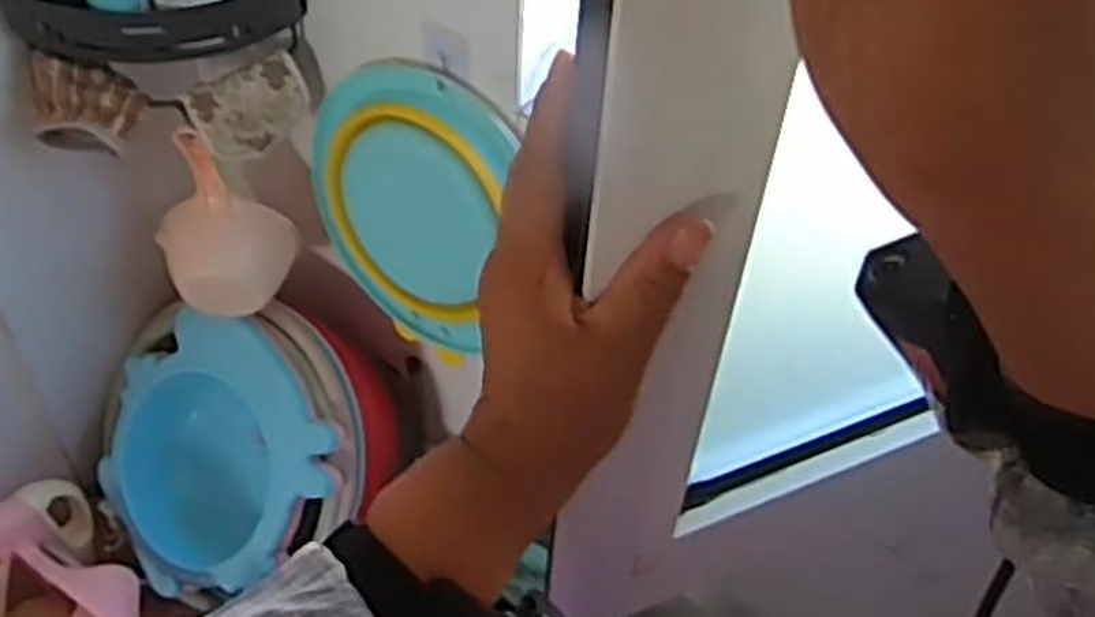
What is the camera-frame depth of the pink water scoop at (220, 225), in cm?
113.1
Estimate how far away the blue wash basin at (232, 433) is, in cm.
127.2
